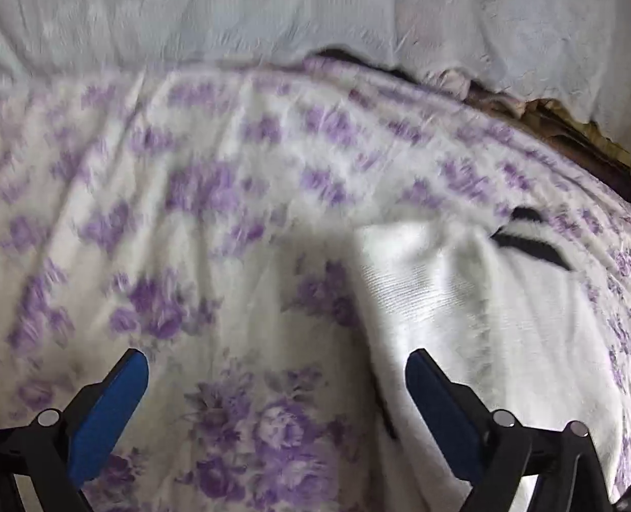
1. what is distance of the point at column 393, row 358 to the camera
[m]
0.124 meters
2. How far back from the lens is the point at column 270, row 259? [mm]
177 millimeters
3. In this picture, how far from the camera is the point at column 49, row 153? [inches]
8.7 inches
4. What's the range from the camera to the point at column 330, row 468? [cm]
11.1 centimeters
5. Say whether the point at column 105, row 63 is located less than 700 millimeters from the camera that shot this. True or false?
True
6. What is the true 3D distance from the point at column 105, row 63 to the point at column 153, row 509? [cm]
61.2 centimeters
